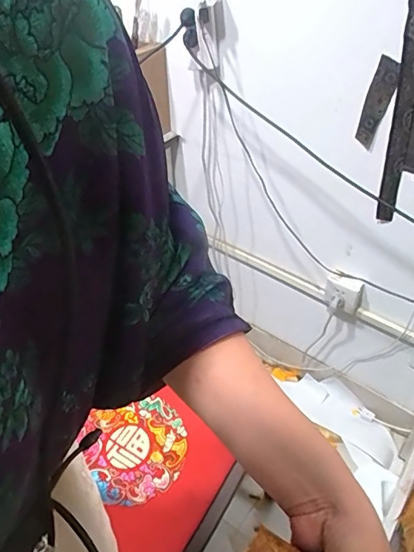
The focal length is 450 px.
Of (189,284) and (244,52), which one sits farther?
(244,52)

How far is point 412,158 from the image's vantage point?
0.921 m

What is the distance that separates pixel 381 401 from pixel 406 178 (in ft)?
2.351

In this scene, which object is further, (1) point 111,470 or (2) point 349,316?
(2) point 349,316

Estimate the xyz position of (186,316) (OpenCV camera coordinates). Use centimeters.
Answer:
(-1.8, 3.5, 38.9)

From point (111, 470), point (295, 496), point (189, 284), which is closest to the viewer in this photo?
point (295, 496)

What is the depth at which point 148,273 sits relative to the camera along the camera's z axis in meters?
0.318

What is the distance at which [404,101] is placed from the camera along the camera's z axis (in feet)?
2.897

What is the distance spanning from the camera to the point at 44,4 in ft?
0.625

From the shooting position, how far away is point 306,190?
1137 mm

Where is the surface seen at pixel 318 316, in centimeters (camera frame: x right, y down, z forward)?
(33.0, 11.8, 133.7)

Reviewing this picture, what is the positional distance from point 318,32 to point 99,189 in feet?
2.937

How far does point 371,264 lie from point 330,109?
393 millimetres

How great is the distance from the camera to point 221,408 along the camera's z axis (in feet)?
1.197

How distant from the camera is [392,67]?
864 mm

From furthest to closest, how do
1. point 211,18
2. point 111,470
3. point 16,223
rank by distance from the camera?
point 211,18 > point 111,470 > point 16,223

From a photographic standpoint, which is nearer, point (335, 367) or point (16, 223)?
point (16, 223)

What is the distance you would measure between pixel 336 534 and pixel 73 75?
0.317 meters

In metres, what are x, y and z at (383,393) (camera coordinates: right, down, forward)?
(0.525, 0.349, 1.345)

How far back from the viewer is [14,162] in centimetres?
20.5

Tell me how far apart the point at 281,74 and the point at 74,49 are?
0.916 m

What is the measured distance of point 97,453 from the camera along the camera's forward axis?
890mm

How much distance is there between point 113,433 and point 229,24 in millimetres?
931
